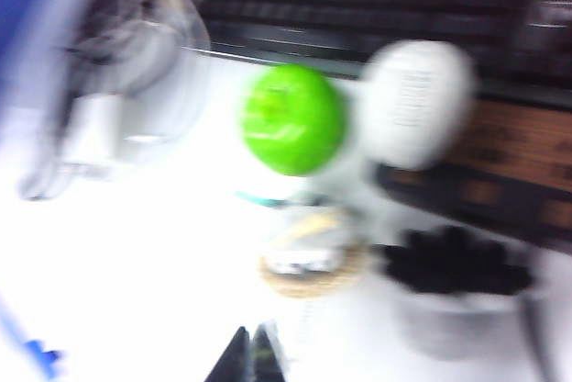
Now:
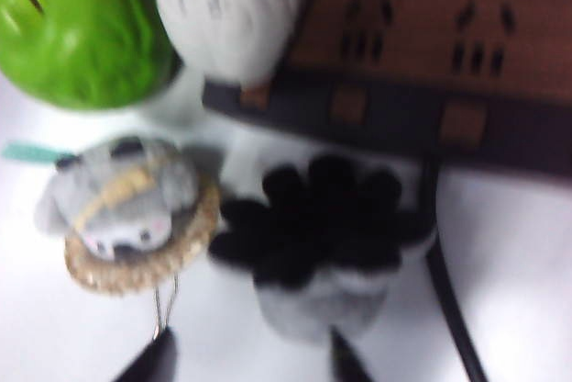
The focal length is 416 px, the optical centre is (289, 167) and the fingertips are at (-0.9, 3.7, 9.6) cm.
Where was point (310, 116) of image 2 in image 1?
[445, 194]
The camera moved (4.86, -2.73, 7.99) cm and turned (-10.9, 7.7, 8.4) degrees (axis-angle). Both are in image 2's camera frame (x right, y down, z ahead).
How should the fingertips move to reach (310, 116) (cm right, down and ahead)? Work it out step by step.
Same point in image 1: (445, 194)
Lens distortion: small
Without the rotation = (445, 194) rotated by (10.9, -7.7, -8.4) degrees = (382, 97)
Parallax in x = 382 - 310 = 72 px
Pixels from centre = 382 - 289 = 93 px
Depth = (focal length × move right - pixels from centre × move ahead) / parallax = (416 × 4.86 - 93 × 7.99) / 72 = (2021.76 - 743.07) / 72 = 1278.69 / 72 = 17.8 cm
Right of the camera = (x - centre x) × depth / focal length = (310 - 289) × 17.8 / 416 = 0.9 cm
Down from the camera = (y - centre y) × depth / focal length = (116 - 167) × 17.8 / 416 = -2.2 cm
Offset = (right, down, depth) - fingertips = (0.9, -2.2, 17.8) - (-0.9, 3.7, 9.6) = (1.8, -5.9, 8.2) cm
Between the fingers? no
